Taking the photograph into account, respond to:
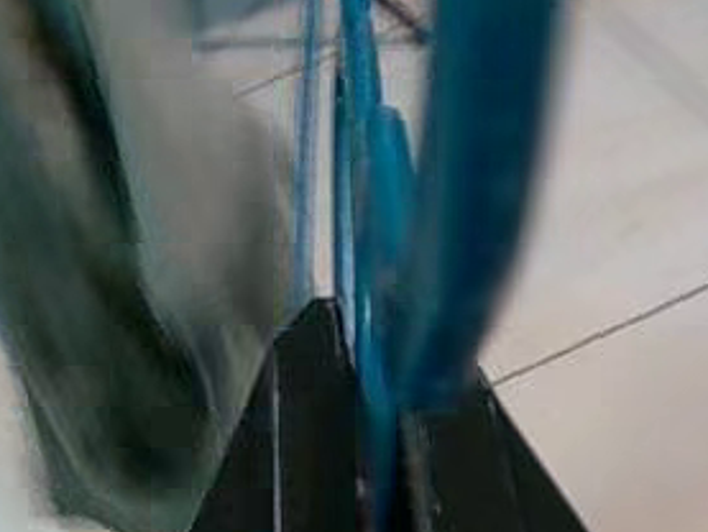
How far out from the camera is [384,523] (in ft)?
0.246

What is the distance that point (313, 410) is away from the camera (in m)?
0.075

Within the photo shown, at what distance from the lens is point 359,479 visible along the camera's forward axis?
7.4cm

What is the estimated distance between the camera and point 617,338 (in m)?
0.967

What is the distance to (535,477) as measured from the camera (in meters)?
0.078
